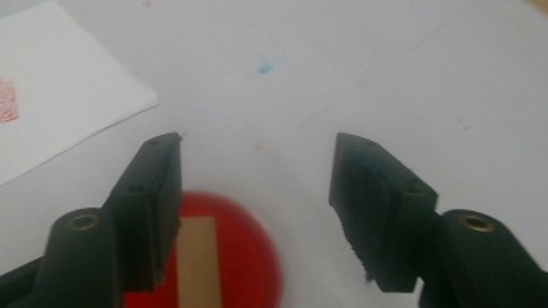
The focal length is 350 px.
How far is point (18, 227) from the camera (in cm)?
16.1
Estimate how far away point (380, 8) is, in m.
0.283
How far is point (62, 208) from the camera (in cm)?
16.8
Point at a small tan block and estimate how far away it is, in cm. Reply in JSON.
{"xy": [200, 266], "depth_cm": 13.2}
